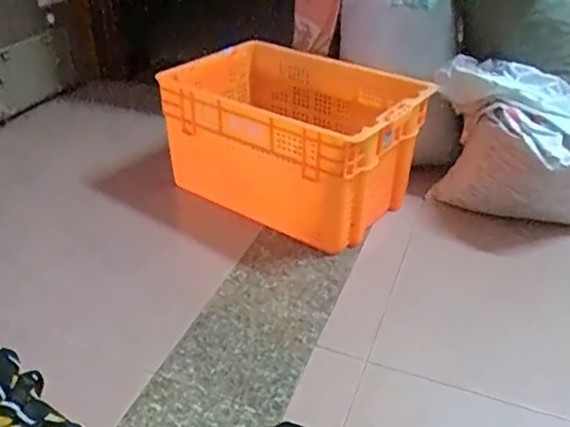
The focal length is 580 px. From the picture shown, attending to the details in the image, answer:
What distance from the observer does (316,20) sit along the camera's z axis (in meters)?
1.605

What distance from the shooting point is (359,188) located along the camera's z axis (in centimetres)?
128.5

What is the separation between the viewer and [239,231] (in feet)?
5.036

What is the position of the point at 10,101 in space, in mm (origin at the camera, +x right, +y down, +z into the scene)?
(-890, -365, 1874)

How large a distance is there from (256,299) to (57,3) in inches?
49.35

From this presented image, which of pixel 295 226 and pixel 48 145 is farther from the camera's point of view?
pixel 48 145

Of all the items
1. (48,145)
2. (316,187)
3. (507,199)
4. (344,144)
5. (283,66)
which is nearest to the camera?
(344,144)

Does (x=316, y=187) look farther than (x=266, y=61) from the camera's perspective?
No

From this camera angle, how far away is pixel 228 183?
4.793 feet

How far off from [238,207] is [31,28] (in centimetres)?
98.9

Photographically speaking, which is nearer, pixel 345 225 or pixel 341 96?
pixel 345 225

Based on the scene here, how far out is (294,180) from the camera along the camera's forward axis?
4.337 ft

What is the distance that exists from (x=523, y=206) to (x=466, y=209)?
0.166 meters

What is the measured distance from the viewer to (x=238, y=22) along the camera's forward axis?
1675 millimetres

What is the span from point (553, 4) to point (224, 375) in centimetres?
126.5

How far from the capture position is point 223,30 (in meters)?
1.699

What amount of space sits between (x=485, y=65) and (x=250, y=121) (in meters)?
0.689

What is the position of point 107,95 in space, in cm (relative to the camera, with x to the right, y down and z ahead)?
(-57.9, -38.5, 188.8)

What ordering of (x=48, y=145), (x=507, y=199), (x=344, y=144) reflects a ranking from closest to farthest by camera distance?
(x=344, y=144) → (x=507, y=199) → (x=48, y=145)

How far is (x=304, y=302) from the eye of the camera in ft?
4.088

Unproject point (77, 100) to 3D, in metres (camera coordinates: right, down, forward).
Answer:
(-0.682, -0.372, 1.899)

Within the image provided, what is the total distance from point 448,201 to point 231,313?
769 millimetres

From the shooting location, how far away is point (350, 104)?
5.256 feet
